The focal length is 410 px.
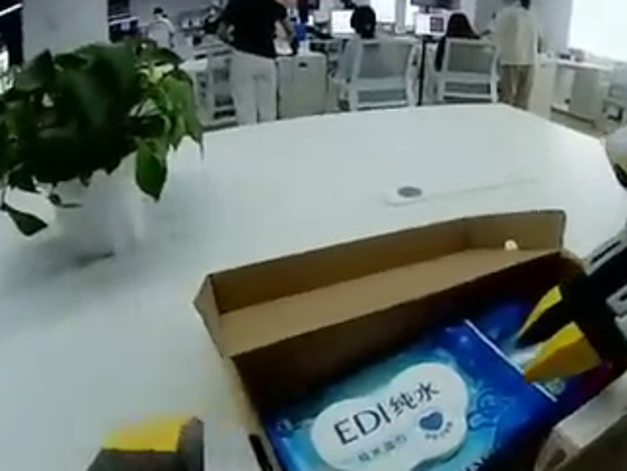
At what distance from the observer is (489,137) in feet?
2.992

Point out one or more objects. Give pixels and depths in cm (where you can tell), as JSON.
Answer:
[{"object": "open brown cardboard shoe box", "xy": [302, 306]}, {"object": "soft light-blue wipes pack", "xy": [398, 434], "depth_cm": 23.4}, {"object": "potted green plant", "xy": [92, 119], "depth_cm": 41.5}]

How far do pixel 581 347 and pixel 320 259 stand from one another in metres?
0.270

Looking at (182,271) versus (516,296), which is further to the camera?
(182,271)

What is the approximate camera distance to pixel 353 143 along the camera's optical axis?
887 mm

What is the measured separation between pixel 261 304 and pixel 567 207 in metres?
0.502

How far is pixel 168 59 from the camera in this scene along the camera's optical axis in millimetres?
553

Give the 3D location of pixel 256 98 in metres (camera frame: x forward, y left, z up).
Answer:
(2.779, 0.443, 0.946)

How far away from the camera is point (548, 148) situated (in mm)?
835

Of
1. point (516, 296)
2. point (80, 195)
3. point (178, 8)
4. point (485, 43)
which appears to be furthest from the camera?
point (178, 8)

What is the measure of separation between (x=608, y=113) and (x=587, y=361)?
4.555 meters

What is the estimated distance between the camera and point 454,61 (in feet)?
9.209

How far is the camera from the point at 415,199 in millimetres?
624

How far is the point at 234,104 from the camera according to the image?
9.277ft

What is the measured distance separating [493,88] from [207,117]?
2.285 meters

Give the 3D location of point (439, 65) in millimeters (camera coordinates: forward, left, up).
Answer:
(2872, -908, 1327)

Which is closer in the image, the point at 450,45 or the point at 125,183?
the point at 125,183

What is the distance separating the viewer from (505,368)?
0.249m
